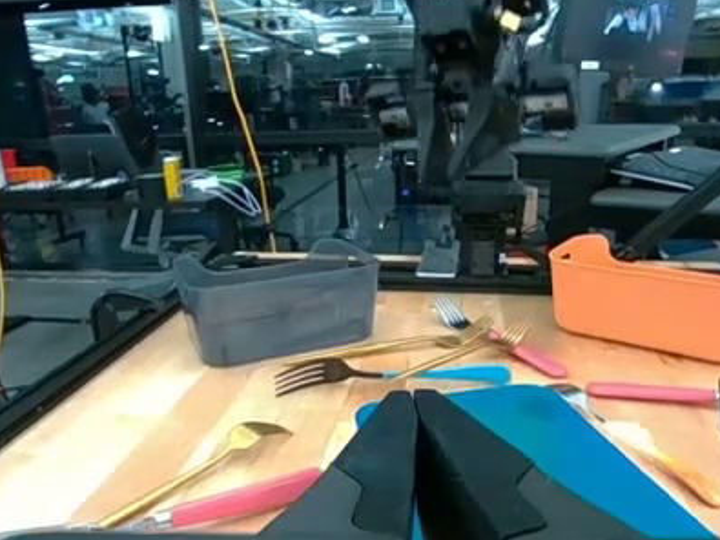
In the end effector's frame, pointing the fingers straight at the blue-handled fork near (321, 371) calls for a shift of 4.0 centimetres to the left and 17.5 centimetres down.
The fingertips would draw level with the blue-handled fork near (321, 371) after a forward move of 38.1 centimetres.
